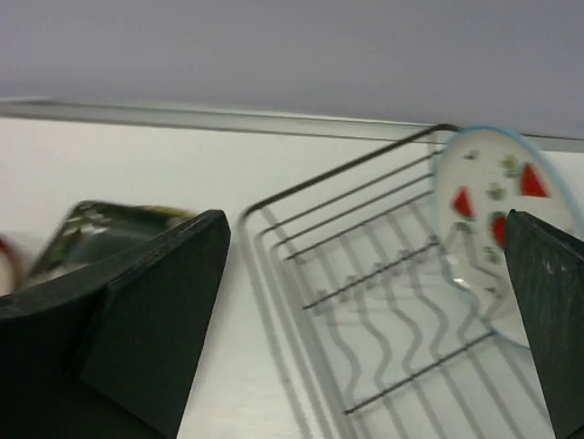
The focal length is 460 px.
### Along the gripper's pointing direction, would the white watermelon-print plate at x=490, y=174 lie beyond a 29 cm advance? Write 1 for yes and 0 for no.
0

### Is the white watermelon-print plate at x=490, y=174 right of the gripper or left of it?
For the white watermelon-print plate at x=490, y=174, it's right.

